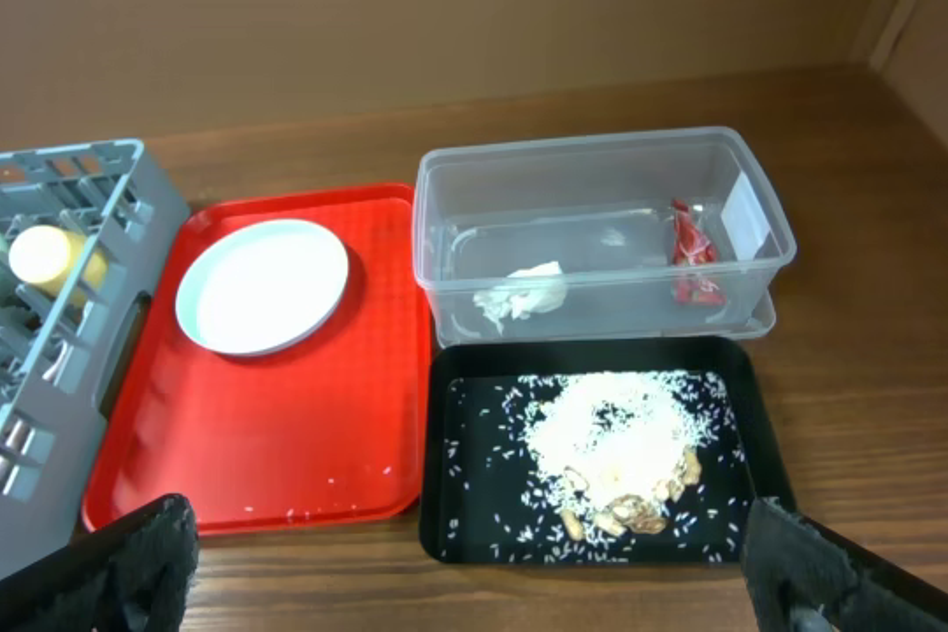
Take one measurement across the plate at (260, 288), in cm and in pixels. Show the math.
Actual size ≈ 18.2 cm
Edges: (181, 329), (343, 248)
Size in pixels = sqrt((343 - 181)^2 + (329 - 248)^2) = 181 px
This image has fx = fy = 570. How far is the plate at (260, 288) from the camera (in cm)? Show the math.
Distance from the camera = focal length * actual size / size in pixels = 570 * 18.2 / 181 = 57.3 cm
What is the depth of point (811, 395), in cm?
47.7
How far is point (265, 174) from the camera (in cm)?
74.5
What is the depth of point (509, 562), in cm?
41.8
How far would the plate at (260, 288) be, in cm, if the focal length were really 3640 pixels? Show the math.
Distance from the camera = focal length * actual size / size in pixels = 3640 * 18.2 / 181 = 366.0 cm
